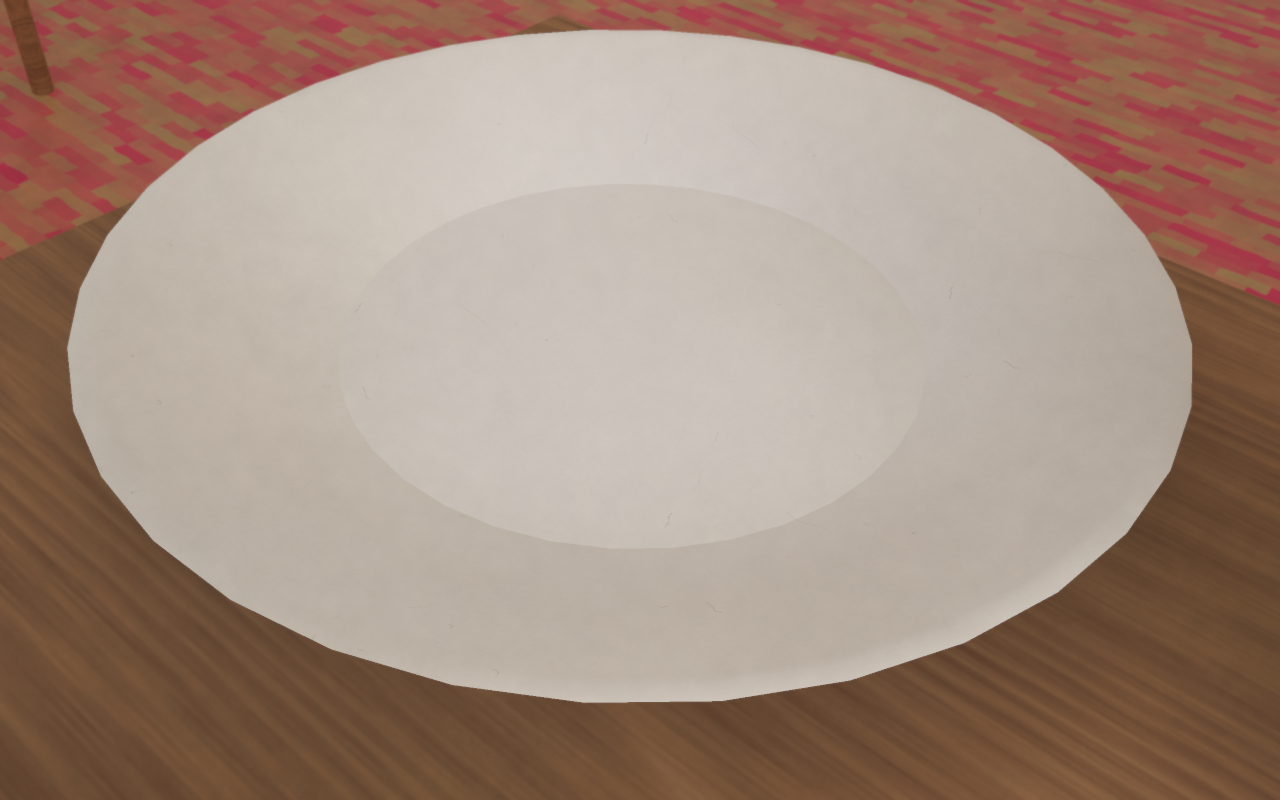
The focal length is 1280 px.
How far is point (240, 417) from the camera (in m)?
0.204
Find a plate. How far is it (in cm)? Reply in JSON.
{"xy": [630, 366], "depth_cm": 22.8}
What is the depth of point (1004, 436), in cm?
20.6
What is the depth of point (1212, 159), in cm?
162.0
